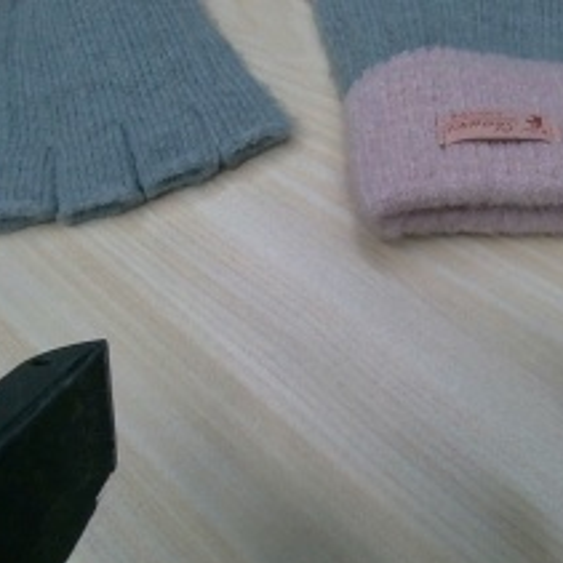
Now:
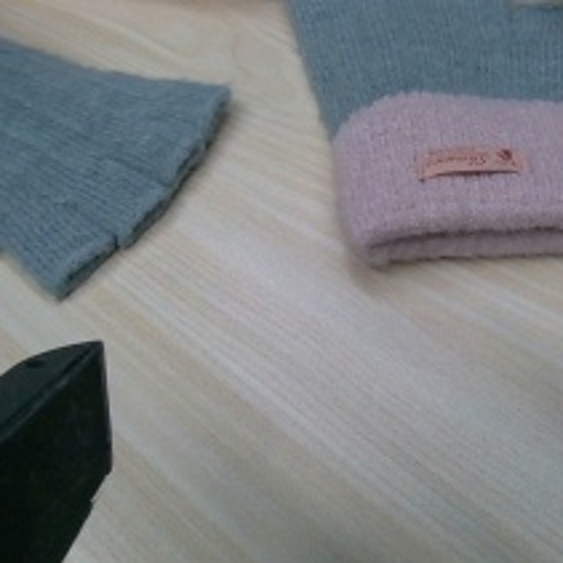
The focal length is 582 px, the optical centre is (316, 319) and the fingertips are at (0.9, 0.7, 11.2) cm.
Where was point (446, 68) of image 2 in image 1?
[471, 23]
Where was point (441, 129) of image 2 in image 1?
[465, 90]
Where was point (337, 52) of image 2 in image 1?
[351, 1]
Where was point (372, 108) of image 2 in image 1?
[389, 63]
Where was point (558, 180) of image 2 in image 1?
out of view
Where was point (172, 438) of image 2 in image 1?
[158, 421]
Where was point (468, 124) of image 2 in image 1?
[495, 85]
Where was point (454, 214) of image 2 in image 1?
[477, 186]
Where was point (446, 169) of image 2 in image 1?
[470, 135]
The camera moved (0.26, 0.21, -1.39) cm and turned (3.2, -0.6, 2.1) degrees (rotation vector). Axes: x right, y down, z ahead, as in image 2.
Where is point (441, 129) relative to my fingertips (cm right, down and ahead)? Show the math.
Same point in image 1: (465, 90)
Lens distortion: small
Corrected for the turn = (465, 90) rotated by (-3.2, 0.6, -2.1) degrees = (461, 121)
Shift in x = 461 - 441 = 20 px
Pixels from centre = 461 - 316 = 145 px
Depth = (focal length * move right - pixels from centre * move ahead) / shift = (582 * 0.26 - 145 * (-1.39)) / 20 = (151.32 - (-201.55)) / 20 = 352.87 / 20 = 17.6 cm
Right of the camera = (x - centre x) * depth / focal length = (441 - 316) * 17.6 / 582 = 3.8 cm
Down from the camera = (y - centre y) * depth / focal length = (129 - 319) * 17.6 / 582 = -5.7 cm
Offset = (right, down, depth) - fingertips = (3.8, -5.7, 17.6) - (0.9, 0.7, 11.2) = (2.9, -6.4, 6.4) cm
Between the fingers? no
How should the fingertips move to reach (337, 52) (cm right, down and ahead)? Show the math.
Same point in image 1: (351, 1)
Lens distortion: small, but the point shifts too little to triangulate reliably
Depth by eye ≈ 21.3 cm
Right of the camera = (x - centre x) * depth / focal length = (337 - 316) * 21.3 / 582 = 0.8 cm
Down from the camera = (y - centre y) * depth / focal length = (52 - 319) * 21.3 / 582 = -9.8 cm
Offset = (right, down, depth) - fingertips = (0.8, -9.8, 21.3) - (0.9, 0.7, 11.2) = (-0.1, -10.5, 10.1) cm
Between the fingers? no
